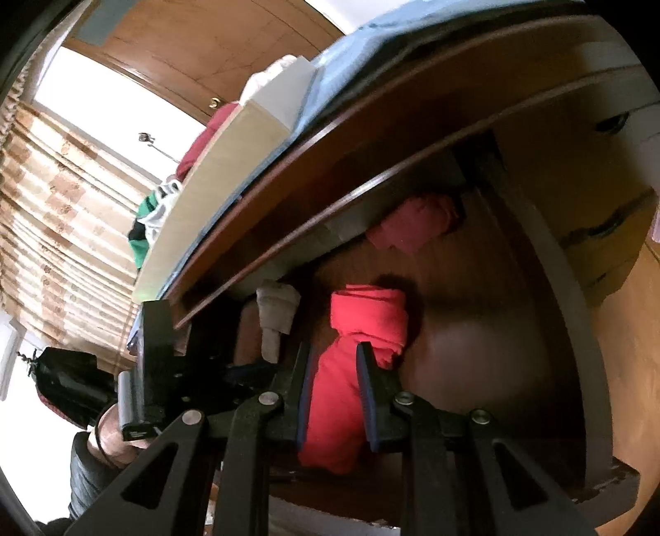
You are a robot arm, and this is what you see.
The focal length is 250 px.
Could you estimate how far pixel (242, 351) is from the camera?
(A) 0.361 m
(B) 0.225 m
(A) 0.361 m
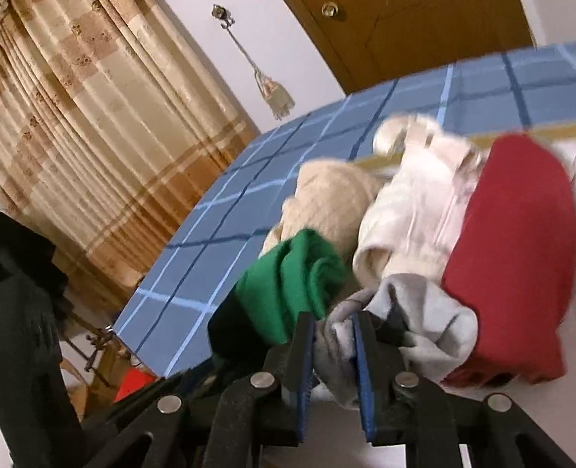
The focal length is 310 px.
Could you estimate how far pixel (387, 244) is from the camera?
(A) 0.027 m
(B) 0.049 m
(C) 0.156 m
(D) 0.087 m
(C) 0.156 m
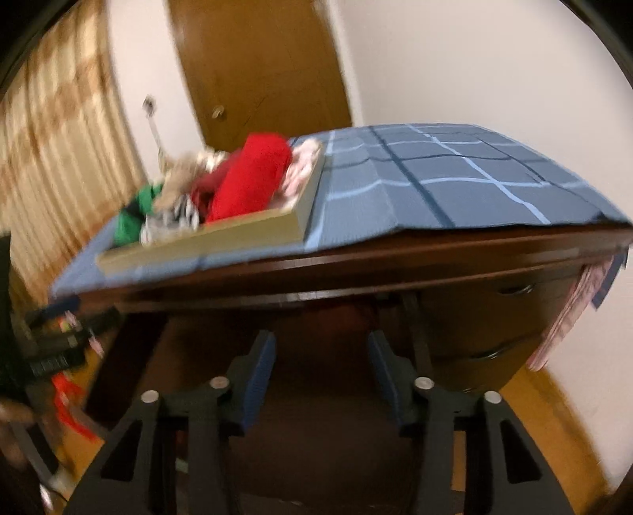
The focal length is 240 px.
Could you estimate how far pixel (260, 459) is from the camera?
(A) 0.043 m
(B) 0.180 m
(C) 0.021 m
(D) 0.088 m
(B) 0.180 m
